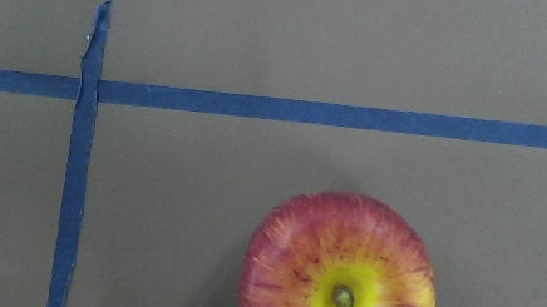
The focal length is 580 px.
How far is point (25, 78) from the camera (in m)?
0.253
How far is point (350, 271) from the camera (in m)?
0.190
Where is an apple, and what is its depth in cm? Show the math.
Position in the image: (339, 286)
Opposite edges: (238, 294), (433, 284)
Size in the image = sqrt((433 - 238)^2 + (294 - 284)^2) = 195 px
Physical size ≈ 6.4 cm
Distance from the camera = focal length * physical size / size in the image = 580 * 6.4 / 195 = 19.0 cm
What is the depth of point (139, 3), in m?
0.257
